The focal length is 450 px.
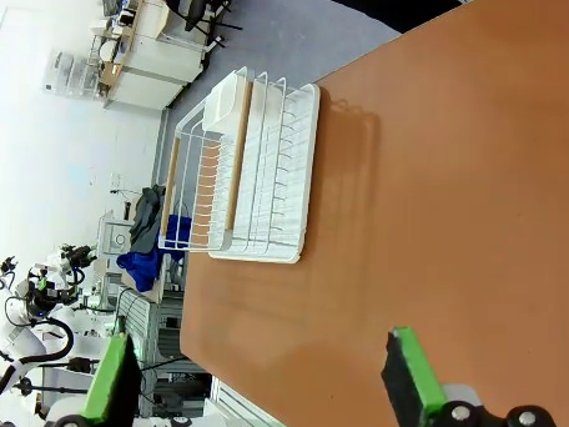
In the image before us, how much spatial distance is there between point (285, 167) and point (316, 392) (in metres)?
0.41

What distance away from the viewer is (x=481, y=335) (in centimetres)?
41.9

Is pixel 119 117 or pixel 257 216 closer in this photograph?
pixel 257 216

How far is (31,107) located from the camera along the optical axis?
5102mm

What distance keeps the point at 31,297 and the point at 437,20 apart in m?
1.21

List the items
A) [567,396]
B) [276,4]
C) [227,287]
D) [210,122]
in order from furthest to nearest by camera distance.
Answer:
[276,4]
[227,287]
[210,122]
[567,396]

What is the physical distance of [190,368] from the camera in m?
2.29

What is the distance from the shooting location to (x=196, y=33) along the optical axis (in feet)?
14.79

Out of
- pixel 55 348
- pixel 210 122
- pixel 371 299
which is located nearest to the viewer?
pixel 371 299

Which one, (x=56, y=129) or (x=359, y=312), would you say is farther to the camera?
(x=56, y=129)

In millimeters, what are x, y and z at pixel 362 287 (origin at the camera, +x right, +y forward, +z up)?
(105, 598, -99)

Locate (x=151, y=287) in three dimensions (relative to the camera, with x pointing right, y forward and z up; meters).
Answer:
(-0.658, 2.160, -0.366)

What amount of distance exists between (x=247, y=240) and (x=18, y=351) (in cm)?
79.2

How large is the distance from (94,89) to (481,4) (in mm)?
5813

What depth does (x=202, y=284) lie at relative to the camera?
113.2 centimetres

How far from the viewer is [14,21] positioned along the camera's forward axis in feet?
15.97

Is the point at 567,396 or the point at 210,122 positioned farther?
the point at 210,122

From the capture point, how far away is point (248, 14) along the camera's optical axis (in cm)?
420.9

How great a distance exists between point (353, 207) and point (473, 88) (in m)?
0.25

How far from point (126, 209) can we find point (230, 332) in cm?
514.6

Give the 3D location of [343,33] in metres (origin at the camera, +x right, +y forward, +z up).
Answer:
(0.367, 2.619, 1.106)

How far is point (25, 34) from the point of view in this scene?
497.3 cm

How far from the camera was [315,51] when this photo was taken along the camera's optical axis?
113.13 inches
